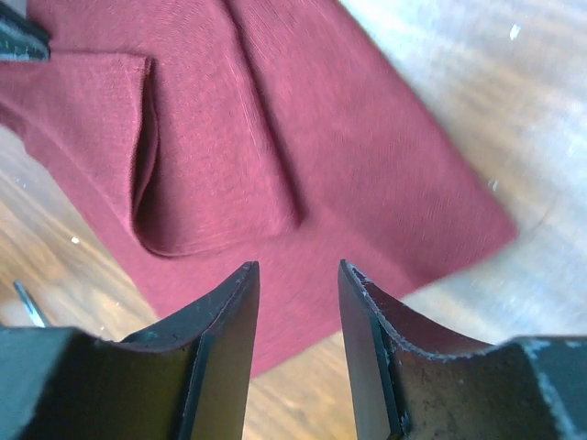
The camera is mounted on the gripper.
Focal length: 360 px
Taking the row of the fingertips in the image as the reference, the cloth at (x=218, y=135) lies above it.
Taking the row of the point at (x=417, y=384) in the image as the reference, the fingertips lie above it.
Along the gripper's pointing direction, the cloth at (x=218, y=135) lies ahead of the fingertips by 9 cm.
